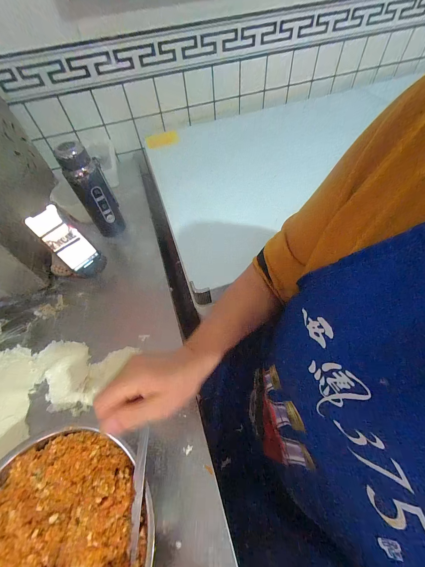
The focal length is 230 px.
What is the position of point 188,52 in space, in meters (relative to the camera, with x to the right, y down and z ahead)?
(-0.074, -0.713, 0.723)

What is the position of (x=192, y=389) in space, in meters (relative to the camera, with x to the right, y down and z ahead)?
(-0.023, 0.123, 0.271)

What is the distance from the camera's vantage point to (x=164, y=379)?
0.862 ft

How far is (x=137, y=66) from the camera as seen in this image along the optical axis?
730 millimetres

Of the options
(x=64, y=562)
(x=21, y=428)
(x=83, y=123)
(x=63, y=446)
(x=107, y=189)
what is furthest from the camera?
(x=83, y=123)

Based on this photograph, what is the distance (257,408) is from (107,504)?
26.2 centimetres

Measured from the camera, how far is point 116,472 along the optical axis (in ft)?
0.933

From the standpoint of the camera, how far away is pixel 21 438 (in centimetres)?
38.2

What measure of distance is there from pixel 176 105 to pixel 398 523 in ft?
3.895

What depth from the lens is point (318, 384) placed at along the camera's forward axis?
212mm

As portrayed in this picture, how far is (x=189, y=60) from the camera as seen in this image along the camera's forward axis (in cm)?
69.4

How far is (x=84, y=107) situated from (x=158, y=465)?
3.306 ft

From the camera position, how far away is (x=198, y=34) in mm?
668

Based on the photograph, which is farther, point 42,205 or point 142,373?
point 42,205

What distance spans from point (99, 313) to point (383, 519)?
53.3 centimetres

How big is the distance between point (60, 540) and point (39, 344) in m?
0.332

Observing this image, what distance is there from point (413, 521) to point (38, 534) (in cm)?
36.6

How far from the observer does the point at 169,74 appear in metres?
0.746

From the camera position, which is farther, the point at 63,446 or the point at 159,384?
the point at 63,446

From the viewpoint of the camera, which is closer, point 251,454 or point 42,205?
point 251,454

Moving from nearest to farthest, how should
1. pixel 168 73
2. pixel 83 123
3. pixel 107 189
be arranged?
pixel 107 189
pixel 168 73
pixel 83 123

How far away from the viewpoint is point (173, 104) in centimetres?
92.0

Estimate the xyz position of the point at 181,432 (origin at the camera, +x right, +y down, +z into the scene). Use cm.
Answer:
(-4.9, 23.7, 37.1)
